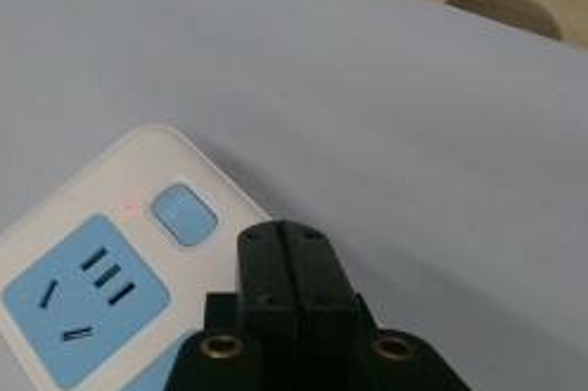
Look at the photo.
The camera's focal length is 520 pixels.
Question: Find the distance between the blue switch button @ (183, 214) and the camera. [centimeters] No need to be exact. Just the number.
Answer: 13

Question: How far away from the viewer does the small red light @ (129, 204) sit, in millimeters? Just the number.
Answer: 137

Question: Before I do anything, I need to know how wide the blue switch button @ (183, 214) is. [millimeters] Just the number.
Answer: 12

